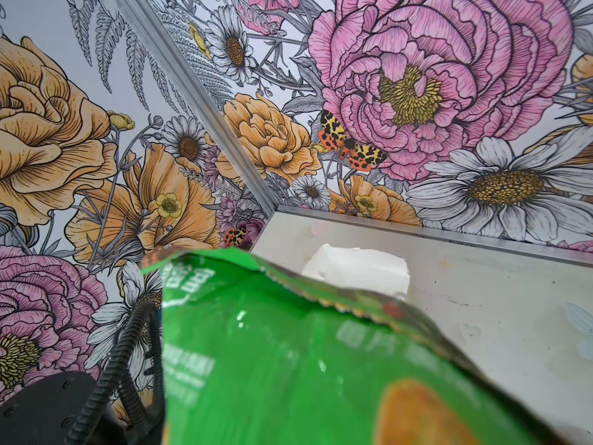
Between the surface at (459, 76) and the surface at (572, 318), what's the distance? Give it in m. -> Looks like 0.404 meters.
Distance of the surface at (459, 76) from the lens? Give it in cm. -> Maybe 34.1 centimeters.
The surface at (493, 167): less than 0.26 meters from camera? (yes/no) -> No
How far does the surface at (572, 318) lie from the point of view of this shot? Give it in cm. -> 37.2 centimeters.
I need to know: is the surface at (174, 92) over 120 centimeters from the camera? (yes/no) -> No
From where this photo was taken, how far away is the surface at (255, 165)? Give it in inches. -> It's roughly 30.6 inches from the lens.
